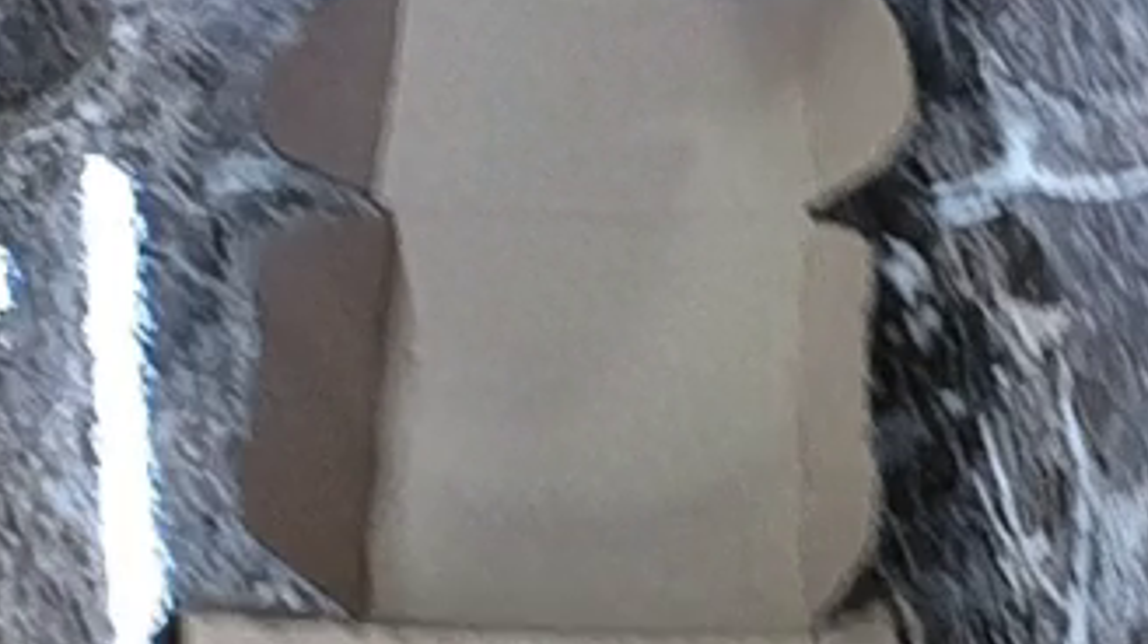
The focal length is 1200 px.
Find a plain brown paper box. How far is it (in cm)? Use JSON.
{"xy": [565, 411], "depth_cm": 27.3}
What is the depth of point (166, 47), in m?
0.299
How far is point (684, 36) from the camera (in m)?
0.308
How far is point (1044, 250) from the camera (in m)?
0.295
